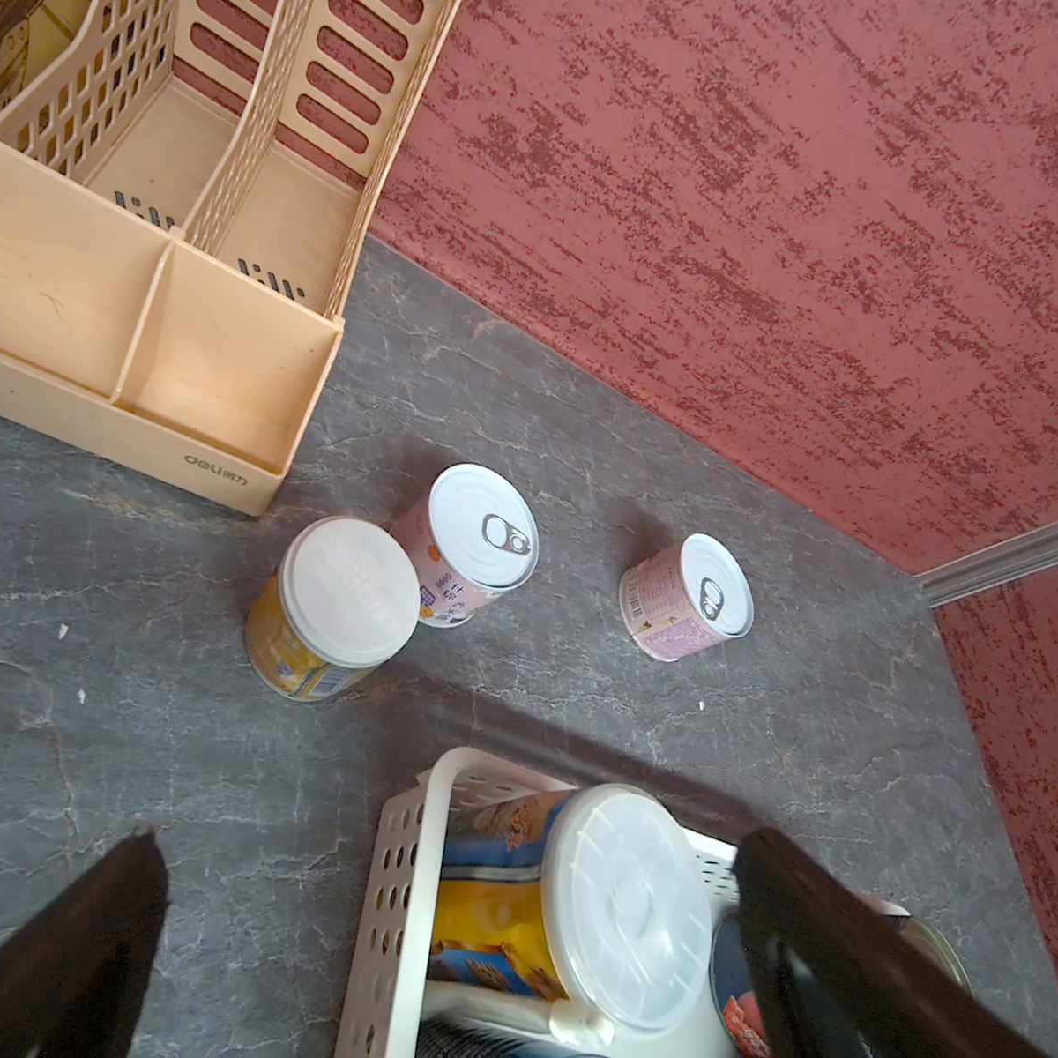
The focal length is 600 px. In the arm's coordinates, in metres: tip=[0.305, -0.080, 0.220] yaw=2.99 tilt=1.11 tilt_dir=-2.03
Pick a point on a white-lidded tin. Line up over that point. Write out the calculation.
White-lidded tin: at (688, 607)
Where the gripper would land: (192, 897)
Gap right in the image: about 0.284 m
Gap up in the image: about 0.165 m
Image right, in the arm's axes = (cos(yaw), sin(yaw)) = (cos(2.99), sin(2.99)) = (-0.989, 0.151)
Image up, in the arm's axes = (-sin(yaw), cos(yaw)) = (-0.151, -0.989)
Move = gap right * image right + gap up * image up = 0.284 * (-0.989, 0.151) + 0.165 * (-0.151, -0.989) = (-0.306, -0.120) m
Goal = tip + move = (0.305, -0.080) + (-0.306, -0.120) = (-0.001, -0.200) m
Length of the move = sqrt((-0.306)^2 + (-0.120)^2) = 0.329 m
Lined up before the move (within 0.02 m)? 0.329 >= 0.02, so no
